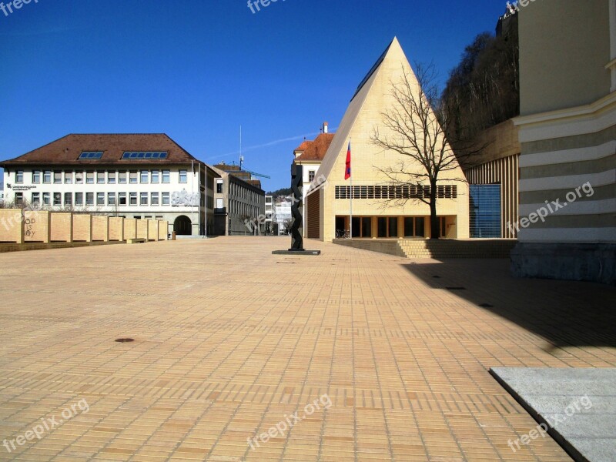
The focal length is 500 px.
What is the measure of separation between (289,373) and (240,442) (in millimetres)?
1593

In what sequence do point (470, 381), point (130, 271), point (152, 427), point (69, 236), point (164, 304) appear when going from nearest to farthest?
1. point (152, 427)
2. point (470, 381)
3. point (164, 304)
4. point (130, 271)
5. point (69, 236)

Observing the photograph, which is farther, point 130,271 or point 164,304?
point 130,271

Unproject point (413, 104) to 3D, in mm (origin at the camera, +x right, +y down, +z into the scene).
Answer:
(6101, -7353, 28953)

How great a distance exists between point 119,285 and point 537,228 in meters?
10.5

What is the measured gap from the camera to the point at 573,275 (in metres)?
12.3

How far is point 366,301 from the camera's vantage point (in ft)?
31.7

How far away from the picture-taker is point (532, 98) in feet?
43.3

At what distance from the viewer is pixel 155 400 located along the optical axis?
432 centimetres

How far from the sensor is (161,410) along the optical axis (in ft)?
13.5

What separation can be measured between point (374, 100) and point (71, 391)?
1808 inches

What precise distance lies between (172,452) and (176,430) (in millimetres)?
334

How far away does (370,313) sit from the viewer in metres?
8.44

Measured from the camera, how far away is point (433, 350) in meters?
6.02

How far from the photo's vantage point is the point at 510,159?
43719 millimetres

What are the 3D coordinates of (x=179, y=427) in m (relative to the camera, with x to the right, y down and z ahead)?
(-0.98, 1.49, 3.78)

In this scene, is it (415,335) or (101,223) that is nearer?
(415,335)

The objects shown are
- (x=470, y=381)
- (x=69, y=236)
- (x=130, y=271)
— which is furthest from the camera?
(x=69, y=236)

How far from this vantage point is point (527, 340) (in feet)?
21.3

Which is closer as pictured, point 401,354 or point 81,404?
point 81,404

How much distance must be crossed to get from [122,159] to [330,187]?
3670 cm

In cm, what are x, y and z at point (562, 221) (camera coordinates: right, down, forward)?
(639, -24, 1253)

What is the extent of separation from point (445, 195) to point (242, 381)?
4323 cm
